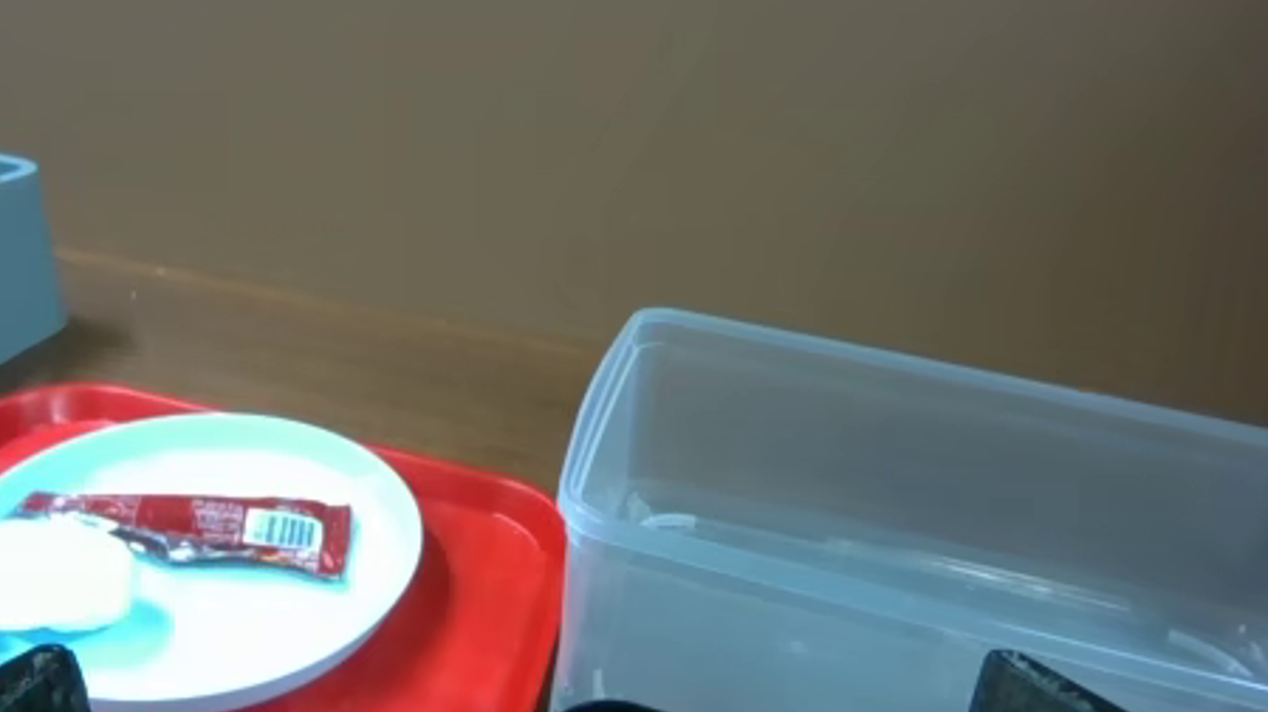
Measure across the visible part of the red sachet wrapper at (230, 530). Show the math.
Real span ≈ 13.8 cm
Edge pixels: (15, 510), (347, 542)
Apparent span = √((347 - 15)² + (542 - 510)²) = 334 px
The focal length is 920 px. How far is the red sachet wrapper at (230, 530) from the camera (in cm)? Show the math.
Distance = focal length × real span / apparent span = 920 × 13.8 / 334 = 38.0 cm
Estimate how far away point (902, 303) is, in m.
0.577
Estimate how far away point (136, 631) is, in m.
0.338
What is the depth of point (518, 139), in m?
0.588
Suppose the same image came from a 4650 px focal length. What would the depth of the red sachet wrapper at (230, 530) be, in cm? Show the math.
Distance = focal length × real span / apparent span = 4650 × 13.8 / 334 = 192.1 cm
